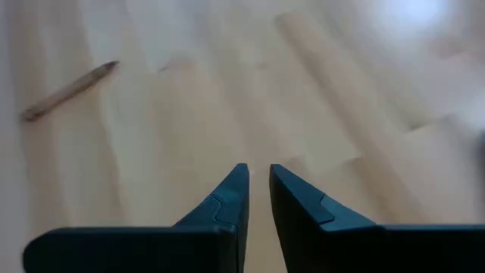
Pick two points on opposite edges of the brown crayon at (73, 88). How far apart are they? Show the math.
Physical size: about 9.6 cm
Opposite edges: (22, 119), (118, 63)
Size in pixels = sqrt((118 - 22)^2 + (119 - 63)^2) = 111 px
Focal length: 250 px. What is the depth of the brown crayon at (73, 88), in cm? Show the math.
Distance from the camera = focal length * physical size / size in pixels = 250 * 9.6 / 111 = 21.6 cm
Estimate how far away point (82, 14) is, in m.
0.259
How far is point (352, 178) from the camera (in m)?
0.180
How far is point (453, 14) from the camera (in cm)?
22.8
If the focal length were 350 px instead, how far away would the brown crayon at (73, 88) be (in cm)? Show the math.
Distance from the camera = focal length * physical size / size in pixels = 350 * 9.6 / 111 = 30.3 cm
